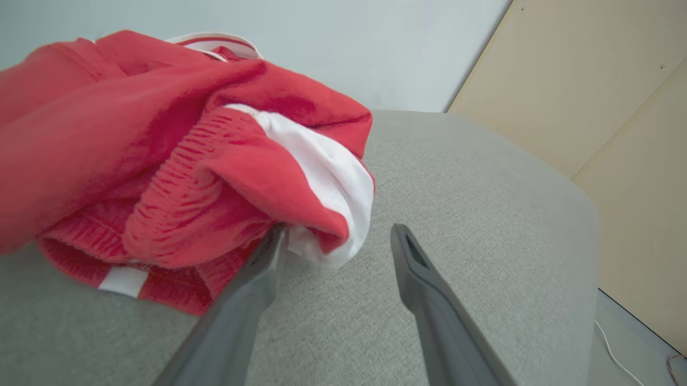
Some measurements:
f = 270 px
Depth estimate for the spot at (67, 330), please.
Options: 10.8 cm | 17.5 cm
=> 10.8 cm
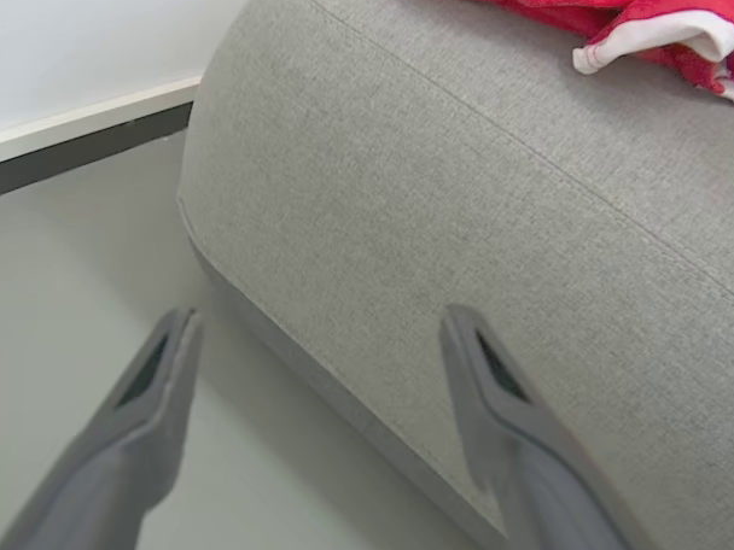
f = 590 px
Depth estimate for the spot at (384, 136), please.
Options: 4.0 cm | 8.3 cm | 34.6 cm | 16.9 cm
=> 34.6 cm
